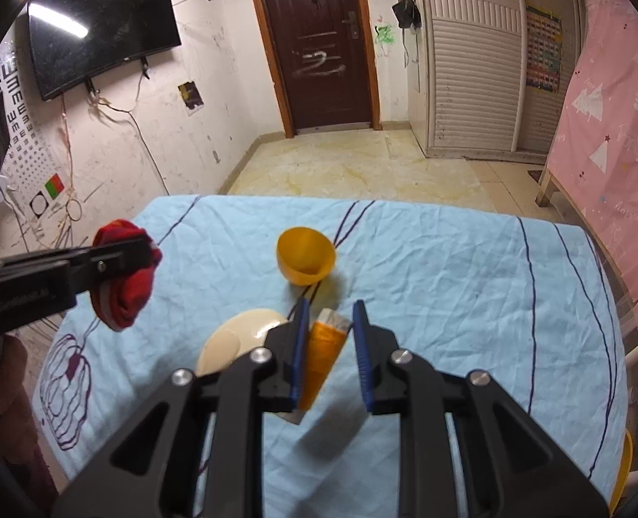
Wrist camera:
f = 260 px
Is the surface at (262, 326) set back farther from the camera than the surface at (339, 183)?
=> No
Distance from the surface at (305, 465) to the surface at (339, 183), in meters?
=> 1.62 meters
Of the surface at (206, 383) and the surface at (353, 27), which has the smaller depth?
=> The surface at (206, 383)
